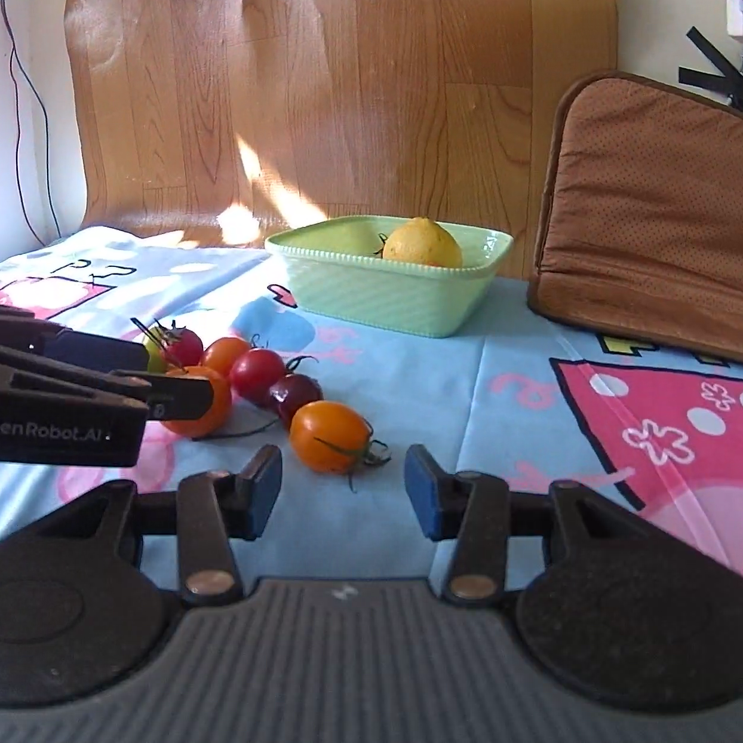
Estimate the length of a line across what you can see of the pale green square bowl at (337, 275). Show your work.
Real span ≈ 14.6 cm
Opposite edges: (281, 259), (488, 286)
Span in pixels = √((488 - 281)² + (286 - 259)²) = 209 px
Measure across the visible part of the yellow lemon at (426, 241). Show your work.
Real span ≈ 5.8 cm
Opposite edges: (389, 236), (458, 246)
Span in pixels = √((458 - 389)² + (246 - 236)²) = 70 px
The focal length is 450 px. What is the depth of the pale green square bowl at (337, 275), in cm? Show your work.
Depth = focal length × real span / span in pixels = 450 × 14.6 / 209 = 31.4 cm
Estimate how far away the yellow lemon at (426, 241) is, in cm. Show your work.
Depth = focal length × real span / span in pixels = 450 × 5.8 / 70 = 37.3 cm
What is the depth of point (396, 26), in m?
0.356
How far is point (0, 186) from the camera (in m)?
0.581
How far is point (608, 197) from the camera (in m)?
0.366
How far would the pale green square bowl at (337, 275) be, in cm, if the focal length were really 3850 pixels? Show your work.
Depth = focal length × real span / span in pixels = 3850 × 14.6 / 209 = 268.9 cm
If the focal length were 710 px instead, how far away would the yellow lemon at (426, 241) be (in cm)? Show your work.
Depth = focal length × real span / span in pixels = 710 × 5.8 / 70 = 58.8 cm
